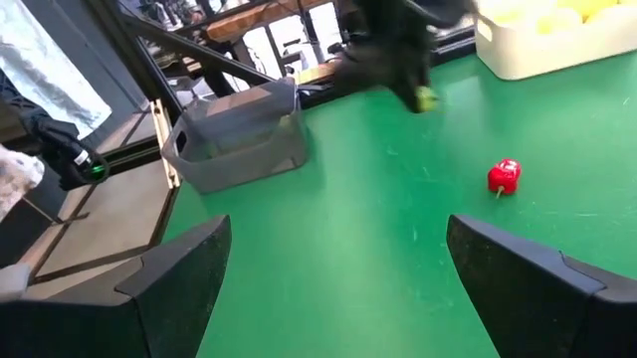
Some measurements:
The distance between the lens and the spot at pixel <431, 163> is 391 mm.
The spot at pixel <583, 126> lies at a distance from the spot at pixel <28, 48> of about 3876 mm.
Between the spot at pixel <583, 126> and the spot at pixel <168, 312>, the one closer to the camera is the spot at pixel <168, 312>.
Of the spot at pixel <28, 48> and the spot at pixel <330, 213>, the one farther from the camera is the spot at pixel <28, 48>.
The spot at pixel <602, 45> lies at roughly 424 mm from the camera.
